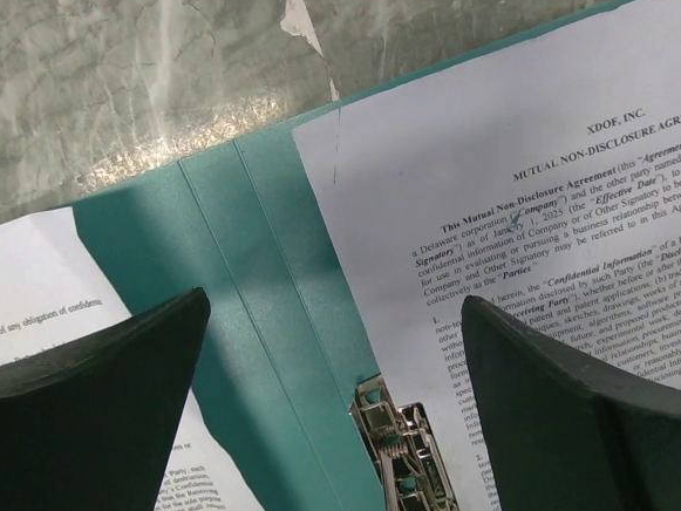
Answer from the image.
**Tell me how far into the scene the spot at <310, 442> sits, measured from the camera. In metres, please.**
Approx. 0.194m

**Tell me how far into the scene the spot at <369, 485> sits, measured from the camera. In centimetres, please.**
Approx. 20.1cm

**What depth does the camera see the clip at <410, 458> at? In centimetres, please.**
Approx. 19.1cm

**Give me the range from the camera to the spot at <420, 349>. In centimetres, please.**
Approx. 18.0cm

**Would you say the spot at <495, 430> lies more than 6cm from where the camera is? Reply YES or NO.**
YES

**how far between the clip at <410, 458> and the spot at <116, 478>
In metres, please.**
Approx. 0.128m

